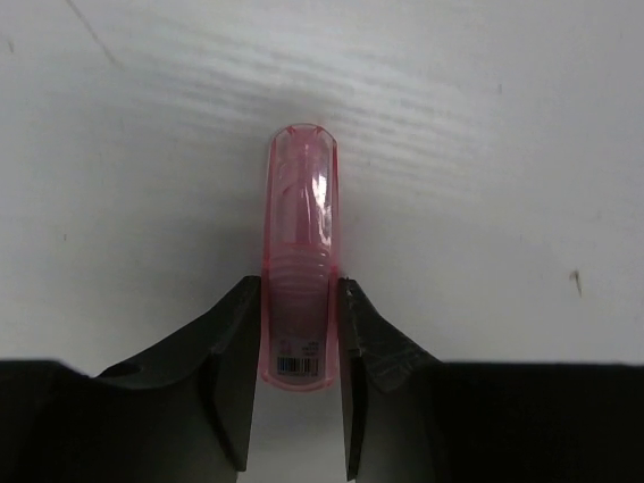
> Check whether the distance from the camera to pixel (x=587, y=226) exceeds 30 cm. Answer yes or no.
no
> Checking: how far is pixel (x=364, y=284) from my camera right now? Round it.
16 cm
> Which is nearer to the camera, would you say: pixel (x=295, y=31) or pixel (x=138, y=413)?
pixel (x=138, y=413)
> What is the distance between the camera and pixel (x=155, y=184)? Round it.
14 cm
